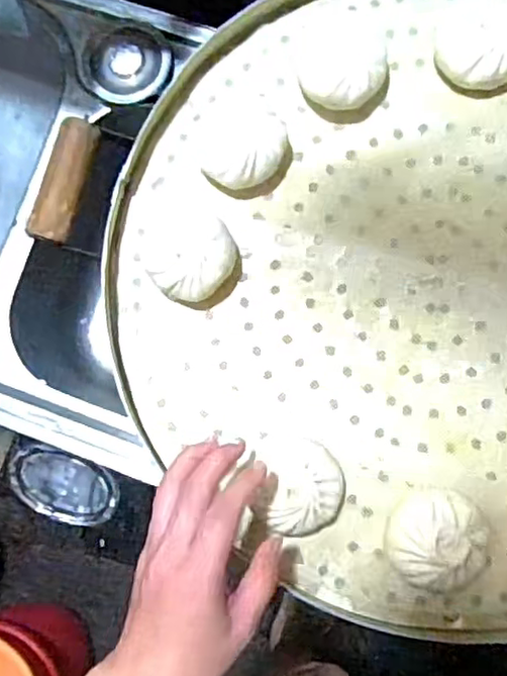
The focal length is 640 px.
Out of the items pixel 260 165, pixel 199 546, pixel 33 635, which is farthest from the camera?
pixel 33 635

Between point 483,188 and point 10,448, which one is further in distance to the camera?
point 10,448

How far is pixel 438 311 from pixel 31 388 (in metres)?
0.378

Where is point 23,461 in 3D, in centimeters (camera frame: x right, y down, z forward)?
(-49.0, 26.2, 136.1)

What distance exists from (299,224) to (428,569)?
26.4cm

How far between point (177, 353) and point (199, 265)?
0.078m

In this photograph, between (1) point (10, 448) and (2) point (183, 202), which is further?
(1) point (10, 448)

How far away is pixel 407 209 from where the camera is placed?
49.3 centimetres

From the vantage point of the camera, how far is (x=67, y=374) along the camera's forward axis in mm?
611

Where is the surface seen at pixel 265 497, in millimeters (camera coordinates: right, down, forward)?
(8, 110, 446)

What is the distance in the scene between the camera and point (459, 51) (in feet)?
1.515

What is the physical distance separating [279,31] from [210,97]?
7.8 centimetres

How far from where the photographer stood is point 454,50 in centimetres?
46.2

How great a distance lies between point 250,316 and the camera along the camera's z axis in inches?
19.44

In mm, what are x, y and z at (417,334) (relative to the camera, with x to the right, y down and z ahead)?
(124, -3, 485)

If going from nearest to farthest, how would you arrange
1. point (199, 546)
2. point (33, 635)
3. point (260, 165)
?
point (199, 546) < point (260, 165) < point (33, 635)

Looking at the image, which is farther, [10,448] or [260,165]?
[10,448]

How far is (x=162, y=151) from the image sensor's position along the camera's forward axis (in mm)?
497

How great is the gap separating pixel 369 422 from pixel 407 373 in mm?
48

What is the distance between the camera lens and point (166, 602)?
354mm

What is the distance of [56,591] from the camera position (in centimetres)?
135.8

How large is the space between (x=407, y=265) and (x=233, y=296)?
13.6cm

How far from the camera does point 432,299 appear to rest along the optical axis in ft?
1.593
